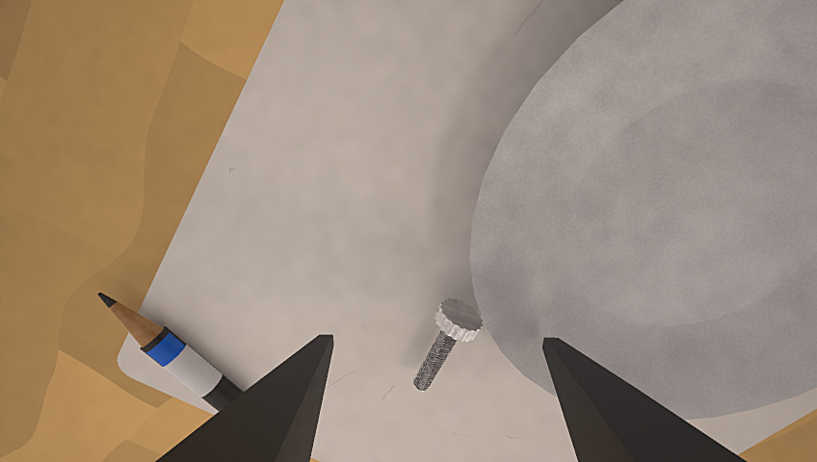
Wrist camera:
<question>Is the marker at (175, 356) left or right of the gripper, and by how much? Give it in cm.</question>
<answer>Left 11.5 cm</answer>
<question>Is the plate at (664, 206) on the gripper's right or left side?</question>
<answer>Right</answer>
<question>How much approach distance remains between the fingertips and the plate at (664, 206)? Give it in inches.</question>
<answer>~0.6 in</answer>
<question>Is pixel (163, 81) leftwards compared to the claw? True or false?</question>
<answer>True</answer>
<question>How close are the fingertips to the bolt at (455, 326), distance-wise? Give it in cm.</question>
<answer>~0.9 cm</answer>
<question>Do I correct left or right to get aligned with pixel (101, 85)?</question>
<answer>Left</answer>
